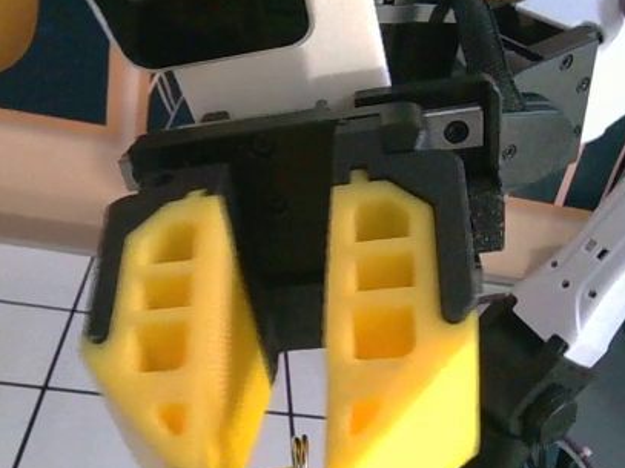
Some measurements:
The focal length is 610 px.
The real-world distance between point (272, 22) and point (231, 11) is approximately 9 millimetres.
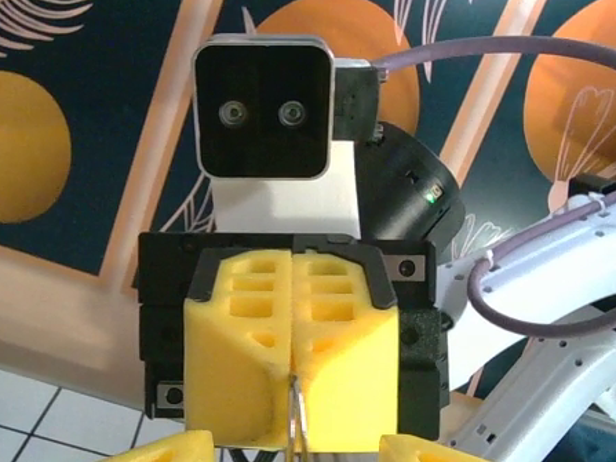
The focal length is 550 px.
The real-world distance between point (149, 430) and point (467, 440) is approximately 361 millimetres.
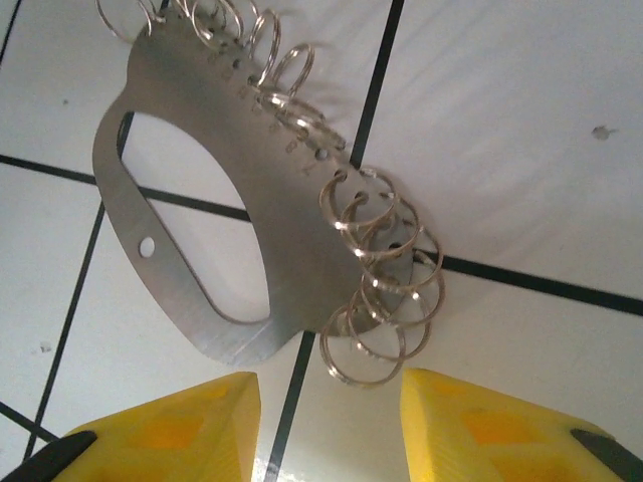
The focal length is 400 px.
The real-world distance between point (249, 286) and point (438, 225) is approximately 62 millimetres.
